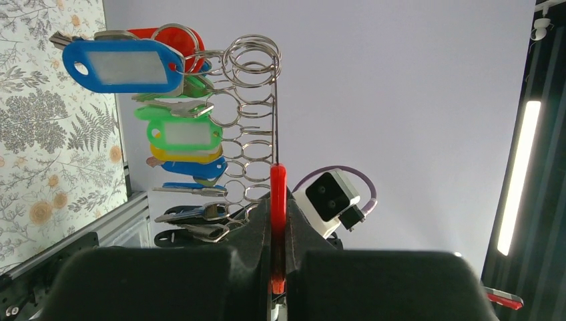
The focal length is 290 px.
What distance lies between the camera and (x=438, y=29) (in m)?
0.644

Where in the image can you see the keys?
(175, 134)

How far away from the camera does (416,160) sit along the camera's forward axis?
0.725 m

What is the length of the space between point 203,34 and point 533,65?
2.455 metres

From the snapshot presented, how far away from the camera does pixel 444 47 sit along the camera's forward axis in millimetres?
652

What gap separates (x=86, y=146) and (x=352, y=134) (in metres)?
0.590

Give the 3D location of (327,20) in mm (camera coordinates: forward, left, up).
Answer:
(659, -99, 330)

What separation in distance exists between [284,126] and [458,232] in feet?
1.800

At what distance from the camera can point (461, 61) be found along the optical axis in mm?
656

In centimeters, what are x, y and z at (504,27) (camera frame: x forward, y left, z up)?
(63.2, -48.9, 30.3)

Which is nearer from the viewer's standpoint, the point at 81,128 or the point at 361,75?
the point at 81,128

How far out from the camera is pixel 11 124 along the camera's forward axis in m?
0.424

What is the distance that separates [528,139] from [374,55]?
2134mm

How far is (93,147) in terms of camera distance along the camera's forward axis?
59.2 centimetres

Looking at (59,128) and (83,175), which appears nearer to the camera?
(59,128)

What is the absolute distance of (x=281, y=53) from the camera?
26.97 inches

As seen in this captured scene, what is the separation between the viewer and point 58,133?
0.505 metres
